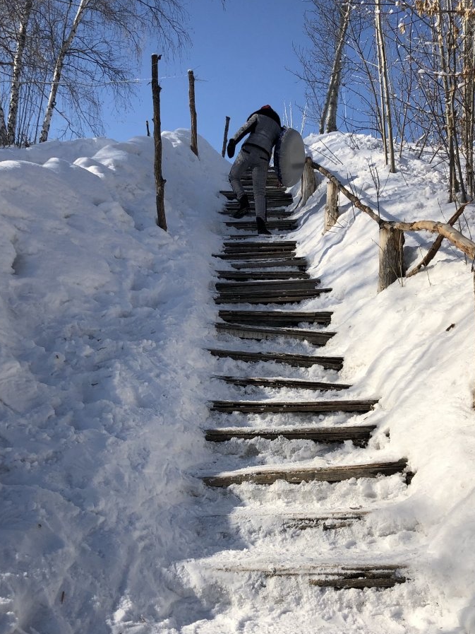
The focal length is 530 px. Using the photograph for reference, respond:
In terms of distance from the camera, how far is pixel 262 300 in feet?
17.5

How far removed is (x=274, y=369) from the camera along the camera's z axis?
419cm

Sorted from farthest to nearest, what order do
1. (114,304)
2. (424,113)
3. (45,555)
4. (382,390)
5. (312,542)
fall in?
(424,113) > (114,304) > (382,390) > (312,542) > (45,555)

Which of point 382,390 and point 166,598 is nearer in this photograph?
point 166,598

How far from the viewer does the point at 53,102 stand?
34.8ft

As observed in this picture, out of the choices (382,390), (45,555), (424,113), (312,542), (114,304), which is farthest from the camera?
(424,113)

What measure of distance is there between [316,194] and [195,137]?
416 centimetres

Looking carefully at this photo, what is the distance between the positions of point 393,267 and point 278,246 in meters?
2.64

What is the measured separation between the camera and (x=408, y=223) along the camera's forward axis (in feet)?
13.6

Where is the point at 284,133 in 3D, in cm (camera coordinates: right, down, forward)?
(67, -261, 789)

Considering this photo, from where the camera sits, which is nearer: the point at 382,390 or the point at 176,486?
the point at 176,486

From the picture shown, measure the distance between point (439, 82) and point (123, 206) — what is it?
3.85 m

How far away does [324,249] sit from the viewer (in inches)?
248

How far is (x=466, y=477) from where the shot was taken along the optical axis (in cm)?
238

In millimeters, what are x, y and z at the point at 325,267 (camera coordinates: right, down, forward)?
(961, -531, 5927)

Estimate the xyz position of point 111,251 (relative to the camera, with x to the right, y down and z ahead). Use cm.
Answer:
(-119, -61, 505)

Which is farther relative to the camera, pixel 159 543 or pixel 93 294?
pixel 93 294

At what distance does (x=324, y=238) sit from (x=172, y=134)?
605 cm

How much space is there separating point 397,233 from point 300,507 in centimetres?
263

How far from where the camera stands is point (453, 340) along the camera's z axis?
3325 millimetres

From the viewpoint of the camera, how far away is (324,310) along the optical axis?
509 cm

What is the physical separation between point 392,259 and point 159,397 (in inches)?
92.5

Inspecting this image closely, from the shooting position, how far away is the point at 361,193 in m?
7.05
